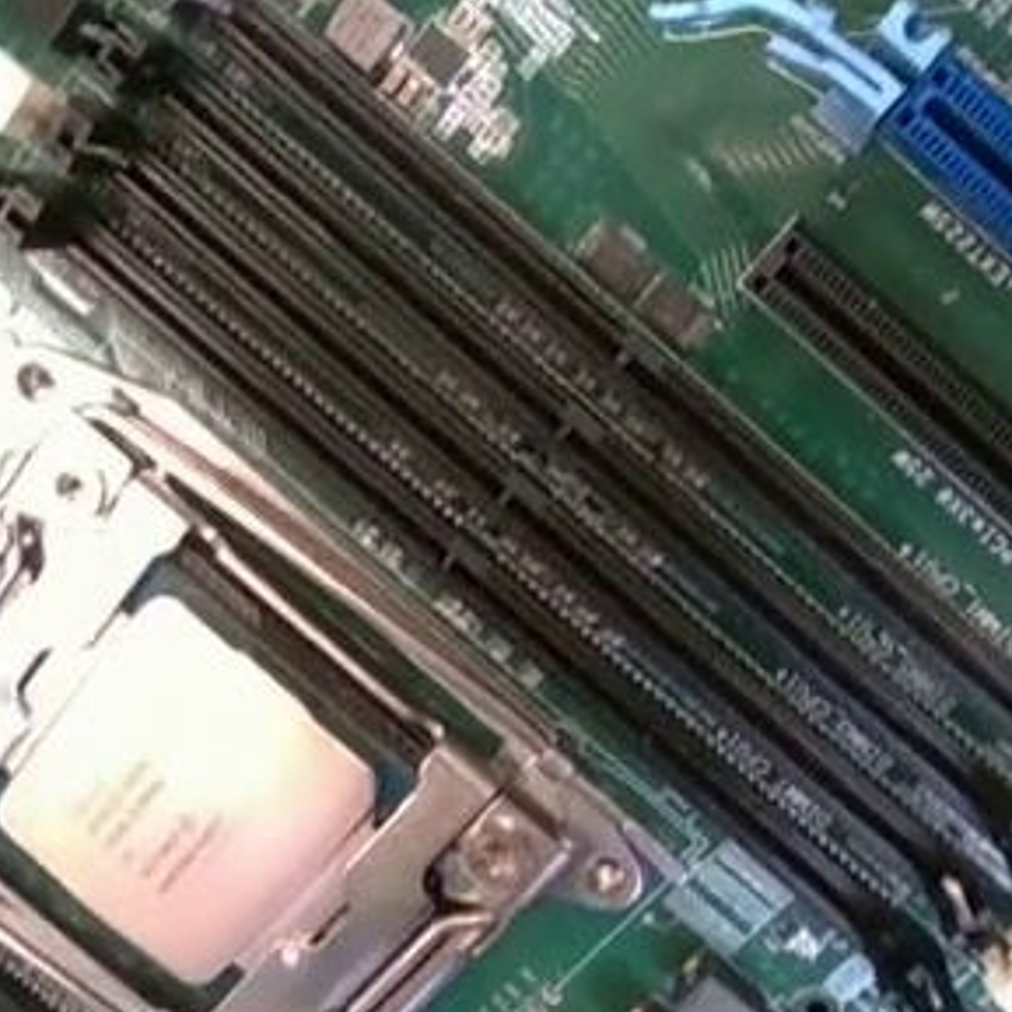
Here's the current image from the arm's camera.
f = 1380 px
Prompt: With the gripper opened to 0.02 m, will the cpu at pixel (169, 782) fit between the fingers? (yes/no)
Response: no

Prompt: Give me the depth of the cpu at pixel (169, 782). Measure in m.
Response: 0.176 m

